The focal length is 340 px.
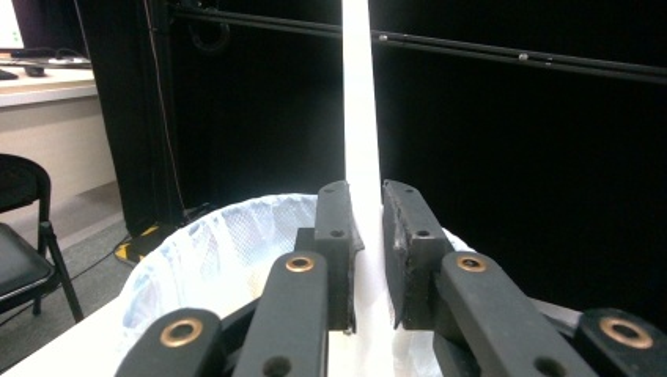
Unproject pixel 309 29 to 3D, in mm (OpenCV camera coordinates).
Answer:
(-88, -570, 1213)

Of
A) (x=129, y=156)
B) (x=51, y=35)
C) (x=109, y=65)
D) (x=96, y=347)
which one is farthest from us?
(x=51, y=35)

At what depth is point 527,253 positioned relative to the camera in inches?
48.19

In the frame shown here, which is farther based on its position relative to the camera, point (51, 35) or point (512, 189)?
point (51, 35)

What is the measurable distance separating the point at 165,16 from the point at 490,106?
123.8 centimetres

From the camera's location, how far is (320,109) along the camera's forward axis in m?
1.333

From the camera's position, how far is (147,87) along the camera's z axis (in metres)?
1.359

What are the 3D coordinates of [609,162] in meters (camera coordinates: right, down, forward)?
(0.845, -0.081, 1.037)

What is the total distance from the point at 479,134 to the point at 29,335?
1690mm

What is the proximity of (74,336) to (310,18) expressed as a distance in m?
1.149

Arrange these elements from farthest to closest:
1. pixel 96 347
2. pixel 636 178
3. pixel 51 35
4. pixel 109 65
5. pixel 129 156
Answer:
1. pixel 51 35
2. pixel 129 156
3. pixel 109 65
4. pixel 636 178
5. pixel 96 347

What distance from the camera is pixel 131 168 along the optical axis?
1448 millimetres

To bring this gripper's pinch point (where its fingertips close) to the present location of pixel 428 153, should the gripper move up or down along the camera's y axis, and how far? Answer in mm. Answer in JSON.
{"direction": "up", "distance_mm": 137}

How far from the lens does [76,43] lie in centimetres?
173.6

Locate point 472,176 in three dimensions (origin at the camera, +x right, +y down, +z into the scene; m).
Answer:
(0.491, -0.043, 1.204)

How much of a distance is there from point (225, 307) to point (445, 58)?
1.064 metres

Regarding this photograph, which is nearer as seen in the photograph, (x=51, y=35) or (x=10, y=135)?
(x=10, y=135)

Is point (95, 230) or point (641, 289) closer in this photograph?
point (641, 289)

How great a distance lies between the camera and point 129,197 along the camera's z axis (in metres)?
1.501

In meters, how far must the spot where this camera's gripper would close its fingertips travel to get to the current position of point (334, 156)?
1.281

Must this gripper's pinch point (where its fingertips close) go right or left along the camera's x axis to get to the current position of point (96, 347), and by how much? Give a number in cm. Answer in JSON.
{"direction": "left", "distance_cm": 32.1}

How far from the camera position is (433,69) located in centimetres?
112.2

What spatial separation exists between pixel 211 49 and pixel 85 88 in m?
0.593

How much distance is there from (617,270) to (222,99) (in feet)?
5.302

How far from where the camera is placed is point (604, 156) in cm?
103.7

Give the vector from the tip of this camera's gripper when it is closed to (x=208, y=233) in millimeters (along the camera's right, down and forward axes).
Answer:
(-105, 26, 146)

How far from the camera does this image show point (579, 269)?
3.852ft
